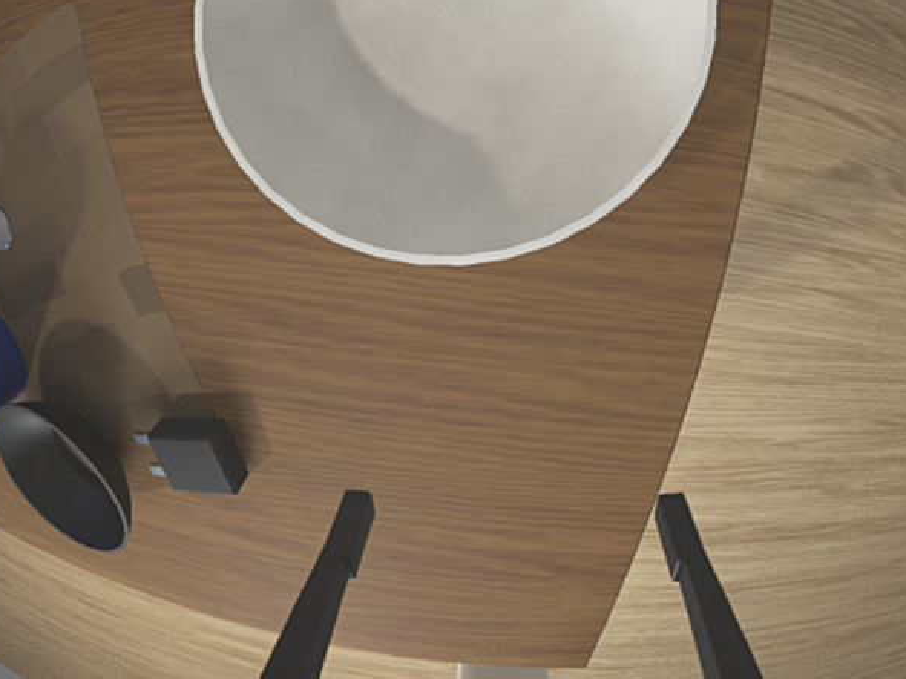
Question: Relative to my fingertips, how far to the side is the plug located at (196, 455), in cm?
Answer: left: 15.8cm

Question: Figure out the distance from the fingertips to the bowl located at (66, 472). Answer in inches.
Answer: 12.8in

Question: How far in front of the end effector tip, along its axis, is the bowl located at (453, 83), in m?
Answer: 0.079m

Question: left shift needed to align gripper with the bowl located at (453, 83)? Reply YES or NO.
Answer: YES

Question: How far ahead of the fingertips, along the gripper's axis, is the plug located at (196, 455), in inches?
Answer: 2.6in

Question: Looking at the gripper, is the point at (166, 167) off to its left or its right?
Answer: left

